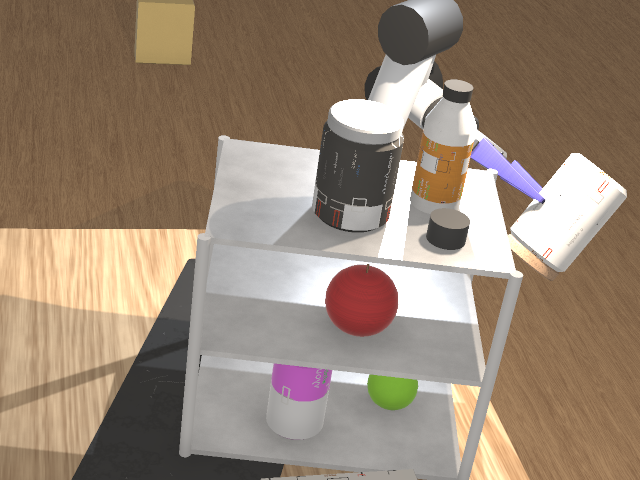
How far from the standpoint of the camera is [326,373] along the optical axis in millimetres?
1264

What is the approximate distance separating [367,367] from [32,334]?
0.461 metres

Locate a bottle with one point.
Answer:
[445, 150]

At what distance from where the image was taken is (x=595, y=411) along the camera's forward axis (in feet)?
8.142

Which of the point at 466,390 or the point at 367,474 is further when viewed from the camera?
the point at 466,390

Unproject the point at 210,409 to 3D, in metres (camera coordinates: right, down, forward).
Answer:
(-0.128, 0.198, 1.333)

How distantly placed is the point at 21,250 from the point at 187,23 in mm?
2241

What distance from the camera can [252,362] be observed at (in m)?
1.419

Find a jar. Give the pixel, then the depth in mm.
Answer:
(358,165), 1124 mm

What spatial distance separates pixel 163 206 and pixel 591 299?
1.125 meters

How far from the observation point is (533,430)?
7.872 feet

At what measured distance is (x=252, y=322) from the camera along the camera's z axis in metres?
1.253

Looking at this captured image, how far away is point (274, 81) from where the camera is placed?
12.335ft

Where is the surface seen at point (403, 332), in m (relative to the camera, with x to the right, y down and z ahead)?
(0.093, 0.103, 1.273)

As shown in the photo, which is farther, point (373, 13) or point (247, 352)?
point (373, 13)

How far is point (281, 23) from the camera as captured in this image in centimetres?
421.5

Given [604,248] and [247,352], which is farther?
[604,248]

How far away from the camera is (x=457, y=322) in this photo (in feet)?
4.278

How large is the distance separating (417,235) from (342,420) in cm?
28.3
